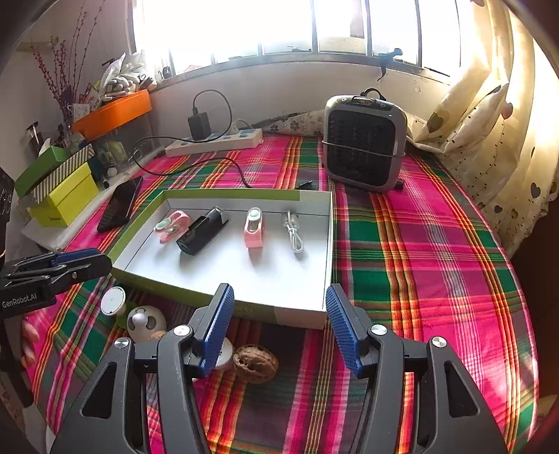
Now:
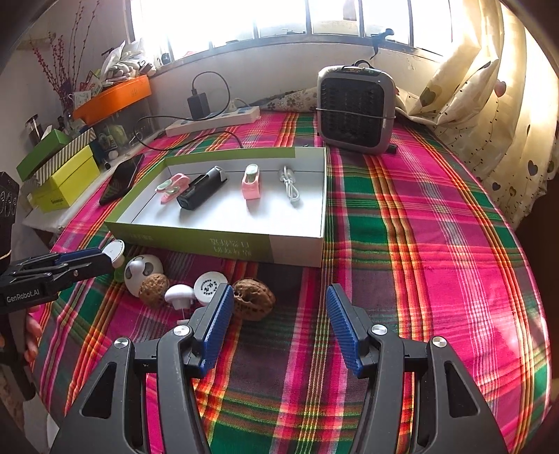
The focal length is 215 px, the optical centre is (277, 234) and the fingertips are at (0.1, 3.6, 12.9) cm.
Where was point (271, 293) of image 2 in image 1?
[275, 359]
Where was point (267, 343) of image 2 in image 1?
[270, 402]
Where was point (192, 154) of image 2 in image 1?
[192, 186]
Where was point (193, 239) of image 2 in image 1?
[194, 293]
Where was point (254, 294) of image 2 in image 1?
[259, 364]
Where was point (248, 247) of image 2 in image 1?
[251, 312]
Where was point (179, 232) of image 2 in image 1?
[179, 287]
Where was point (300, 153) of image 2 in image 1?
[305, 196]
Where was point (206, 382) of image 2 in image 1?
[214, 432]
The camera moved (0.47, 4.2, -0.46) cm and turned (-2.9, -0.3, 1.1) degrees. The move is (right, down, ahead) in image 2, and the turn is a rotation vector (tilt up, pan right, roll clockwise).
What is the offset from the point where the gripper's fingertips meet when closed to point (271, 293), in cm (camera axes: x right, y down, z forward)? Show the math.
Same point in image 1: (275, 359)
Lens distortion: too large to triangulate
Depth by eye ≈ 14.2 cm
Right of the camera = (x - centre x) × depth / focal length = (271 - 277) × 14.2 / 215 = -0.4 cm
Down from the camera = (y - centre y) × depth / focal length = (293 - 234) × 14.2 / 215 = 3.9 cm
Offset = (right, down, depth) - fingertips = (-0.4, 3.9, 14.2) - (0.1, 3.6, 12.9) = (-0.5, 0.3, 1.3) cm
Would closing now pinch that exact spot? maybe
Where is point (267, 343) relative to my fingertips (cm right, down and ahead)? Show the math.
Same point in image 1: (270, 402)
Lens distortion: too large to triangulate
Depth by eye ≈ 13.2 cm
Right of the camera ≈ -0.7 cm
Down from the camera ≈ 7.4 cm
Offset = (right, down, depth) - fingertips = (-0.7, 7.4, 13.2) - (0.1, 3.6, 12.9) = (-0.8, 3.8, 0.3) cm
Would closing now pinch that exact spot? no
